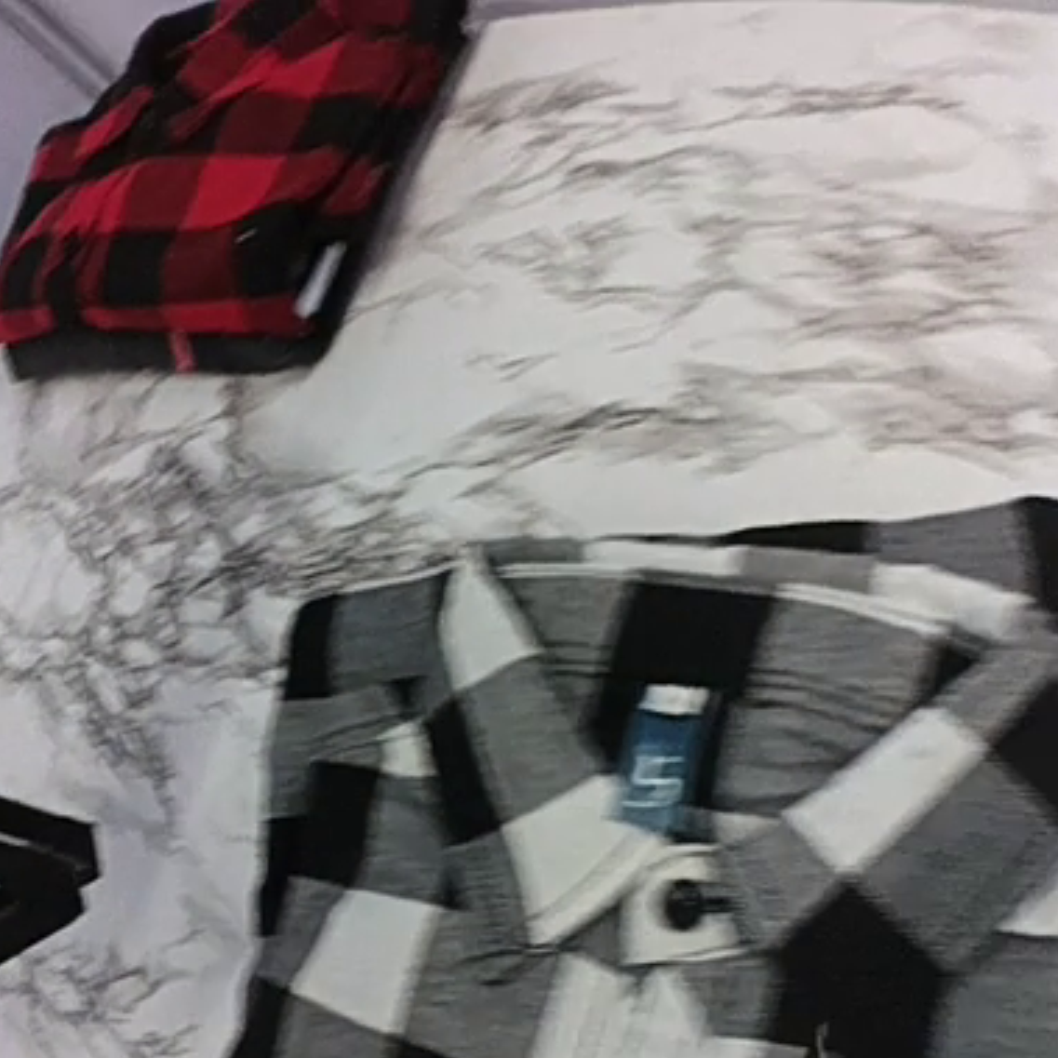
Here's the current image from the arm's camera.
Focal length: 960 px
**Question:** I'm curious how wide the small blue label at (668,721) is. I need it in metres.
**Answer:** 0.017m

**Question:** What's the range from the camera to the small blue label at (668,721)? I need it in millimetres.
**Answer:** 224mm

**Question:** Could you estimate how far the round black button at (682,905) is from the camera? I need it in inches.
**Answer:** 8.3in

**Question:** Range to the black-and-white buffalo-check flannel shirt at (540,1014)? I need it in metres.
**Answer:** 0.216m

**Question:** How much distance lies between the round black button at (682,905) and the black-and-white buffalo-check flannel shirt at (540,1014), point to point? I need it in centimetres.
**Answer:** 4.3cm

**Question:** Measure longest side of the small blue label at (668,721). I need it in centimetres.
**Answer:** 3.4cm

